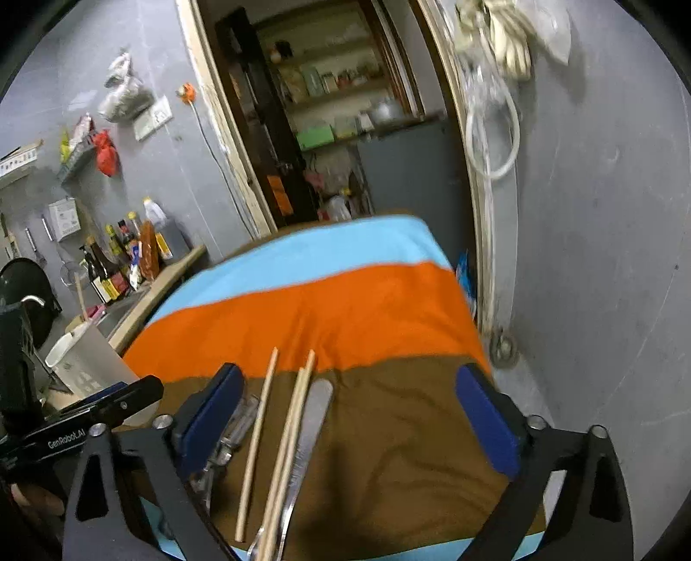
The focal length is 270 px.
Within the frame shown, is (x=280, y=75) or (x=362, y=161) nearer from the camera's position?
(x=362, y=161)

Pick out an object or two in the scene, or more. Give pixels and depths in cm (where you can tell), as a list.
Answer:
- metal knife (311, 427): 17.6 cm
- grey tiled wall (605, 215)
- doorway (328, 129): 160.0 cm

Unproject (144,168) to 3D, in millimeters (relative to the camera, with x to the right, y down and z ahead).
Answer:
(-711, -428, 648)

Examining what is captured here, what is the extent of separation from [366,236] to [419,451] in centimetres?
33.4

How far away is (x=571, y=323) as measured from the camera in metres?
0.538

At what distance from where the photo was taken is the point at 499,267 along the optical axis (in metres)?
0.863

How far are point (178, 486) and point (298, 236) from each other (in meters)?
0.459

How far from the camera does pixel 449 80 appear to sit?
564 mm

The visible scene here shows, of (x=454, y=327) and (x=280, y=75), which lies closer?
(x=454, y=327)

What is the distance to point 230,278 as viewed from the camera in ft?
1.423

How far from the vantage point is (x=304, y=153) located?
70.61 inches

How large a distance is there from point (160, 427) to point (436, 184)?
1.223 m

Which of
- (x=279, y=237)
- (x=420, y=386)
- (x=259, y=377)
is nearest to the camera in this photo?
(x=420, y=386)

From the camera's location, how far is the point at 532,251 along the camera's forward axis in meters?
0.700

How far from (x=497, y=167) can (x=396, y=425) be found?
2.566ft

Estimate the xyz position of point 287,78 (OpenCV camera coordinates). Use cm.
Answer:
(-43.9, -156.7, 145.3)

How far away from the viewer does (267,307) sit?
0.333 m

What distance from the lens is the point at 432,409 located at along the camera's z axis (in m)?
0.169
